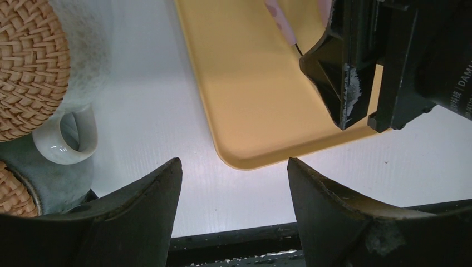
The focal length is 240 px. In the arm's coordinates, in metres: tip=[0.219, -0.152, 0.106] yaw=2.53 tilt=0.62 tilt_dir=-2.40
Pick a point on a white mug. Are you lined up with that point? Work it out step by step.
White mug: at (82, 26)
Going straight down, the gripper lands at: (220, 125)
Error right in the image ≈ -0.090 m
Error up in the image ≈ 0.083 m
Image right, in the arm's axes = (cos(yaw), sin(yaw)) = (cos(2.53), sin(2.53)) = (-0.819, 0.574)
Image up, in the arm's axes = (-sin(yaw), cos(yaw)) = (-0.574, -0.819)
Move = error right × image right + error up × image up = -0.090 × (-0.819, 0.574) + 0.083 × (-0.574, -0.819) = (0.026, -0.120) m
Target = tip + move = (0.219, -0.152) + (0.026, -0.120) = (0.245, -0.272) m
Length of the move = √(0.026² + (-0.120)²) = 0.123 m
Lined up (within 0.02 m)? 0.123 ≥ 0.02, so no
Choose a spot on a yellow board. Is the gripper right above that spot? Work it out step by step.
Yellow board: at (273, 125)
Going straight down, the gripper lands at: (220, 125)
Error right in the image ≈ 0.056 m
Error up in the image ≈ -0.002 m
Image right, in the arm's axes = (cos(yaw), sin(yaw)) = (cos(2.53), sin(2.53)) = (-0.819, 0.574)
Image up, in the arm's axes = (-sin(yaw), cos(yaw)) = (-0.574, -0.819)
Move = error right × image right + error up × image up = 0.056 × (-0.819, 0.574) + (-0.002) × (-0.574, -0.819) = (-0.045, 0.034) m
Target = tip + move = (0.219, -0.152) + (-0.045, 0.034) = (0.174, -0.118) m
Length of the move = √((-0.045)² + 0.034²) = 0.056 m
Lined up (within 0.02 m)? 0.056 ≥ 0.02, so no
